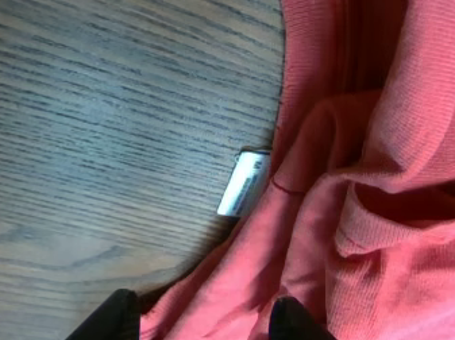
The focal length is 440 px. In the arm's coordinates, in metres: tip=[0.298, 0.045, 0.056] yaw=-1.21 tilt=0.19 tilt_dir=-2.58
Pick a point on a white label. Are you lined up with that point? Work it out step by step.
White label: at (247, 182)
Spot straight below the gripper: (198, 139)
Gap right in the picture ≈ 0.017 m
Gap up in the picture ≈ -0.019 m
Picture right, in the arm's axes = (cos(yaw), sin(yaw)) = (cos(-1.21), sin(-1.21)) = (0.353, -0.936)
Picture up, in the arm's axes = (-sin(yaw), cos(yaw)) = (0.936, 0.353)
Move = gap right × picture right + gap up × picture up = 0.017 × (0.353, -0.936) + (-0.019) × (0.936, 0.353) = (-0.012, -0.023) m
New position = tip + move = (0.298, 0.045) + (-0.012, -0.023) = (0.286, 0.022) m
Length of the move = √((-0.012)² + (-0.023)²) = 0.026 m
Lined up (within 0.02 m)? 0.026 ≥ 0.02, so no
